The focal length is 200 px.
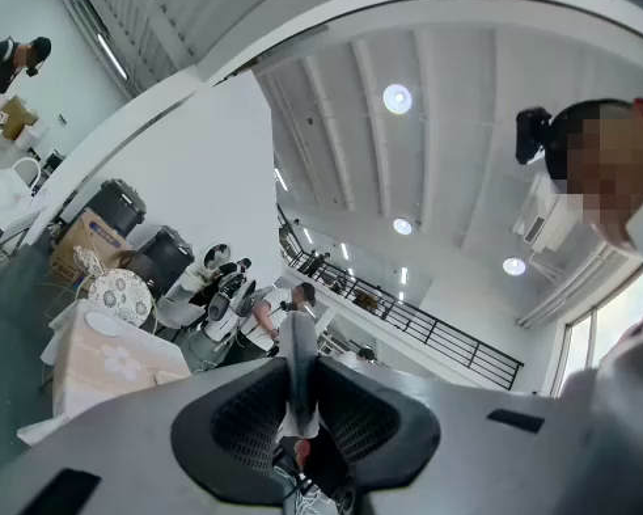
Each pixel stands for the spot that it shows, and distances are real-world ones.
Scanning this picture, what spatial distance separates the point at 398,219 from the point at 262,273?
368.3 cm

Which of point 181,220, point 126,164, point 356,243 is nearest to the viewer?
point 126,164

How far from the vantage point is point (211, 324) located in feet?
10.522

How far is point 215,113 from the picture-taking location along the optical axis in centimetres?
231.9

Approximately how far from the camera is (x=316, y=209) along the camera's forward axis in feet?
28.370

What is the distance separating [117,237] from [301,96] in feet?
19.682

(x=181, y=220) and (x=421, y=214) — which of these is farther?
(x=421, y=214)

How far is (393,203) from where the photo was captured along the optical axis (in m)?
6.563

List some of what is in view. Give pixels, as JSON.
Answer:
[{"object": "table", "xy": [84, 384]}, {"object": "plate", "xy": [109, 321]}]

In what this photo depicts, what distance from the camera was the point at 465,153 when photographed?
12.621ft

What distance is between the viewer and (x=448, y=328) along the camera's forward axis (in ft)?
15.987

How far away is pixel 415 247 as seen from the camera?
670.7 cm

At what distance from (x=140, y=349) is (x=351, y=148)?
21.865 feet

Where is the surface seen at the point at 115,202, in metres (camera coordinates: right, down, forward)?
(-1.989, -0.572, 1.310)

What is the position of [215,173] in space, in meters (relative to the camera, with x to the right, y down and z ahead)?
(-1.627, -1.338, 2.702)

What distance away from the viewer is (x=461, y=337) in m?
4.650

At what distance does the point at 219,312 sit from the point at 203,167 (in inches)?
87.13

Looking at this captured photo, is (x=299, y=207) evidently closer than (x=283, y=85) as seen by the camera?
No
